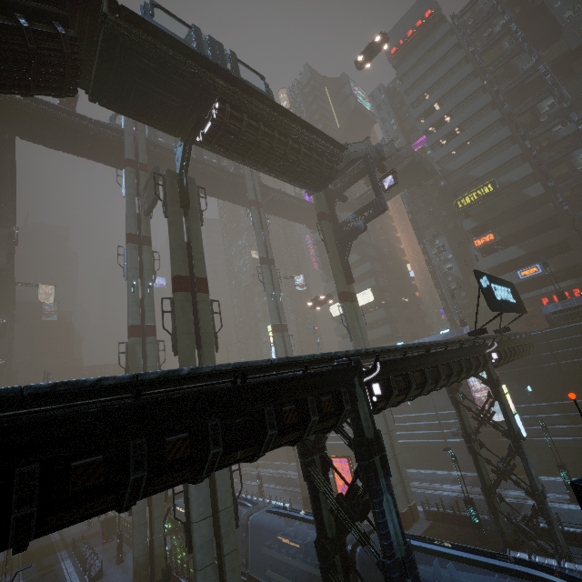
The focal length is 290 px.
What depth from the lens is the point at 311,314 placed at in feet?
261

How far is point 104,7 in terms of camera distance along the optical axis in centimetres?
1300

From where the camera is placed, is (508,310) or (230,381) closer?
(230,381)

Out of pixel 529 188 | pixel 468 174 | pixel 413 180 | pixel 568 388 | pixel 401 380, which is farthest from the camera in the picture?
pixel 413 180

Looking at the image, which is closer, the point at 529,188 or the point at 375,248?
the point at 529,188

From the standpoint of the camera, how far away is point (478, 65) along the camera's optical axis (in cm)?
4184

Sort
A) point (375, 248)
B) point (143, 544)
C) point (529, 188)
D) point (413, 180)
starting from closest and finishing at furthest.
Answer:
1. point (143, 544)
2. point (529, 188)
3. point (413, 180)
4. point (375, 248)

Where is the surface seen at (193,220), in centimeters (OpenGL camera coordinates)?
(-666, 480, -1983)

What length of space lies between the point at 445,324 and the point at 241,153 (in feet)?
235

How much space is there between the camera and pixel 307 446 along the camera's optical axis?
1024 centimetres

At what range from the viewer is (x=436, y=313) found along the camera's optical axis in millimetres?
76500

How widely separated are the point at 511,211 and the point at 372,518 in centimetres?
3812

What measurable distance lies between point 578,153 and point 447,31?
88.5 ft

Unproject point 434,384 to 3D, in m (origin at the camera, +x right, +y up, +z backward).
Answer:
(6.16, -4.01, -12.51)

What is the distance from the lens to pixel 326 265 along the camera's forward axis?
6256 centimetres

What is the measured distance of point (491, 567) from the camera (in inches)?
364

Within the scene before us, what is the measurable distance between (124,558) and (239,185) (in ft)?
145

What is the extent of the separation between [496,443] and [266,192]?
140ft

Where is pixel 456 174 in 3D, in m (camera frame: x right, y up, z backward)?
(23.82, 16.87, -42.00)

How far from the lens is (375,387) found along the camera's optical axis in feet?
31.8

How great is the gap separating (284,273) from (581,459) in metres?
63.2

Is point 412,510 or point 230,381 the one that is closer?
point 230,381

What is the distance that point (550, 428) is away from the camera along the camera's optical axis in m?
25.4
